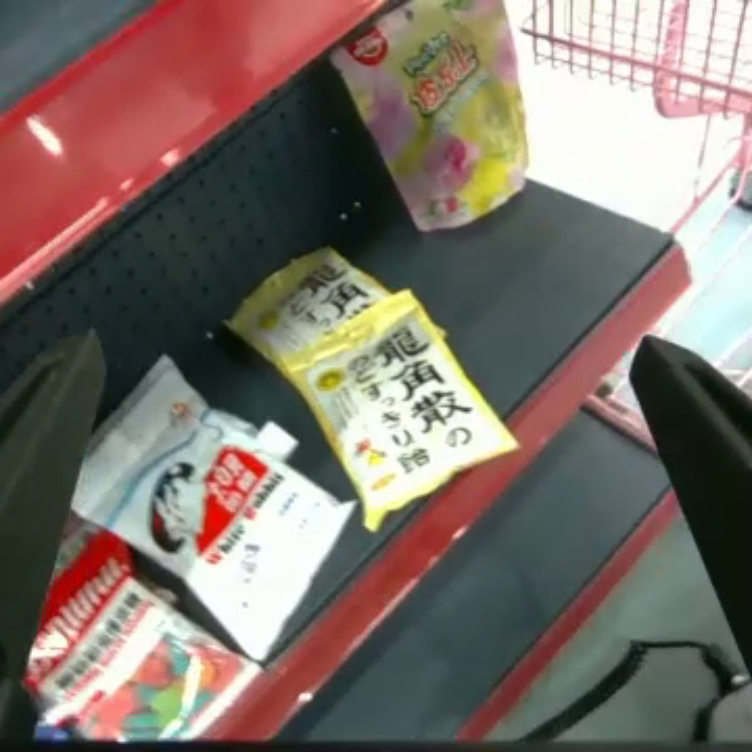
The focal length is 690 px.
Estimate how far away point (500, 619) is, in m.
0.855
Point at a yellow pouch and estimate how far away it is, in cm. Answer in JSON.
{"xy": [412, 427], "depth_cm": 55.6}
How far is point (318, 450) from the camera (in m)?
0.590
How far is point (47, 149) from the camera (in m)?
0.206
